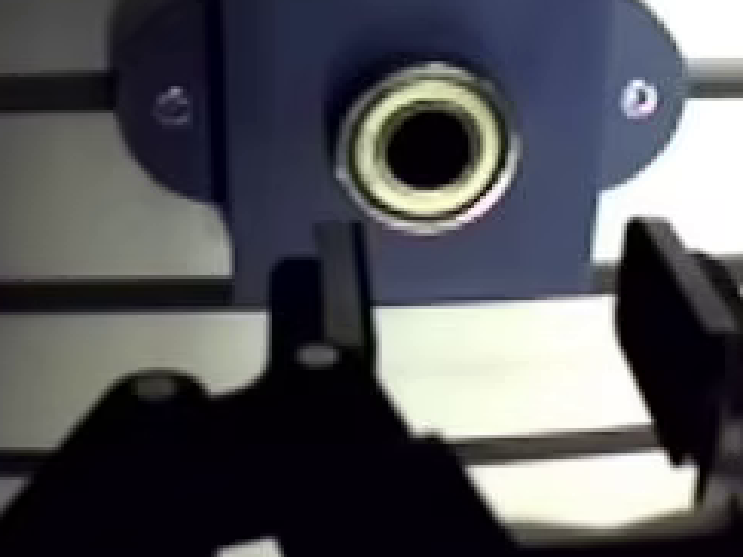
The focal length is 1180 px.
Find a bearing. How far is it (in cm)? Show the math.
Position in the image: (362, 145)
Endpoints: (348, 194), (502, 106)
Span in the image = sqrt((502 - 348)^2 + (194 - 106)^2) = 177 px
Actual span ≈ 3.3 cm
Distance from the camera = focal length * actual span / span in the image = 1180 * 3.3 / 177 = 22.0 cm
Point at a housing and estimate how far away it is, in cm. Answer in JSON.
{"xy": [285, 22], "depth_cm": 21.3}
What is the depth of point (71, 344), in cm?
27.0
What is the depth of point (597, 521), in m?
0.301
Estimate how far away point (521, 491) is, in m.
0.295
